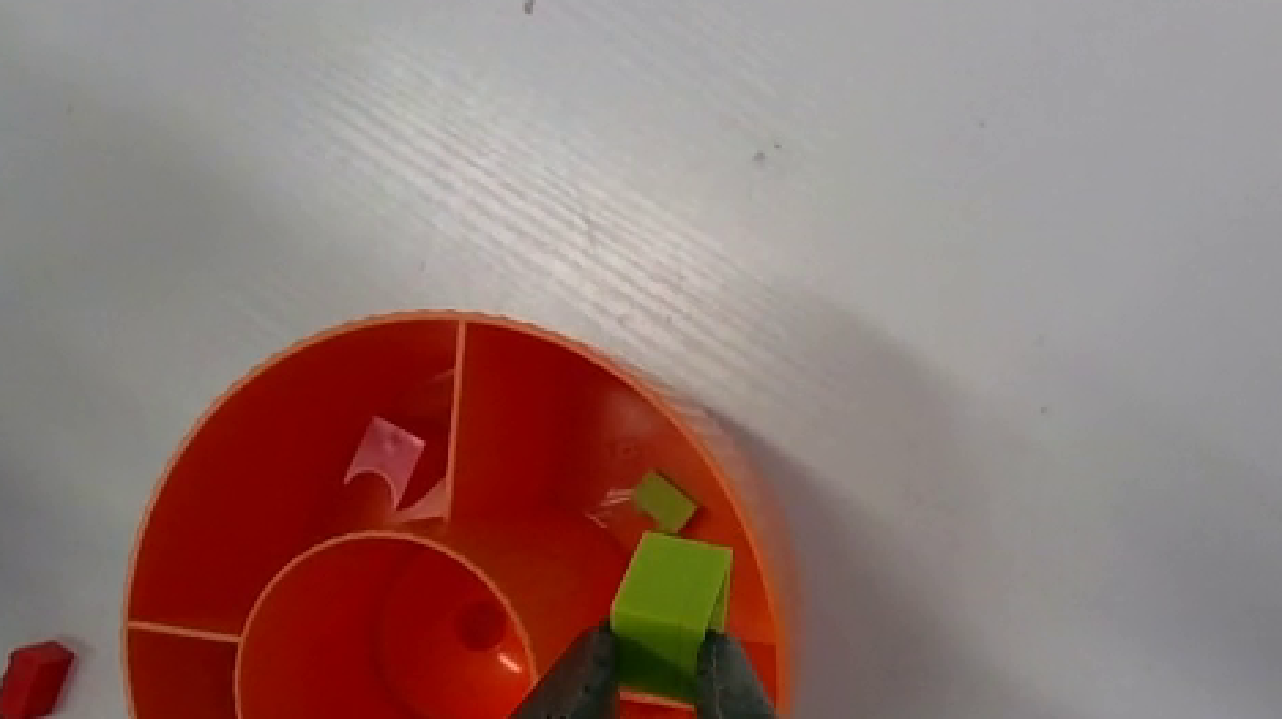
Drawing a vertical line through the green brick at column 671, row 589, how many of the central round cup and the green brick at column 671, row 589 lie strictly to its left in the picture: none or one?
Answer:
one
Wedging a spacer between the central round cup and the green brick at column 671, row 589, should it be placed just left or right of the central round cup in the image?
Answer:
right
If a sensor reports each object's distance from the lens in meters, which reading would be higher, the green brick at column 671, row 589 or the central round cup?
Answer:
the central round cup
